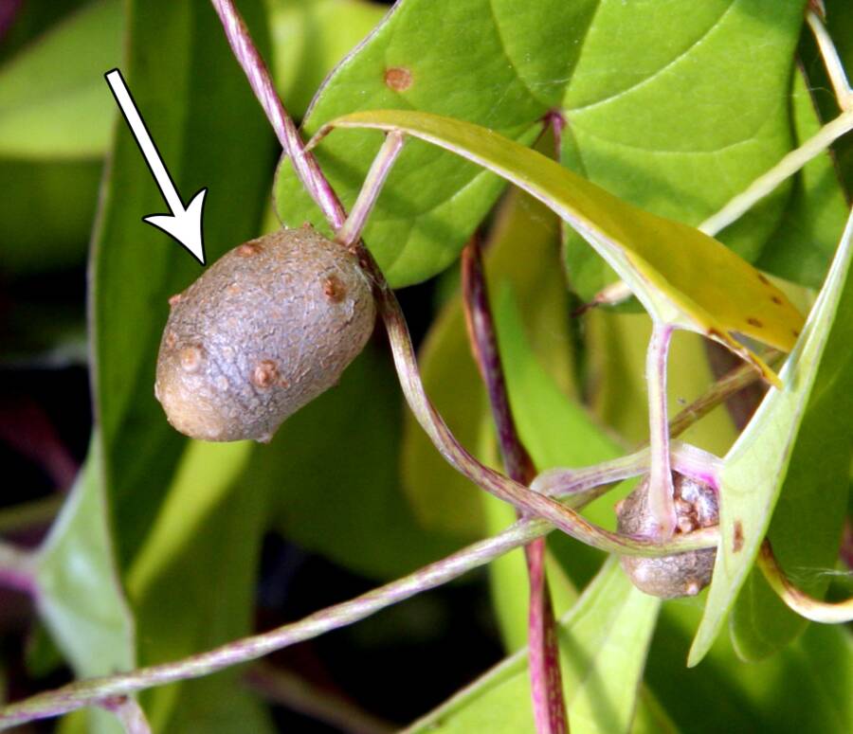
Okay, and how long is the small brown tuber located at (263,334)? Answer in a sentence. I'd guess 0.020 meters.
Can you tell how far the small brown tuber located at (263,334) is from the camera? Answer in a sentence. It's roughly 0.127 meters from the lens.
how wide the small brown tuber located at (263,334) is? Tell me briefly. Probably around 0.013 meters.
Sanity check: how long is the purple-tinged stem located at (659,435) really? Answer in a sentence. My estimate is 0.018 meters.
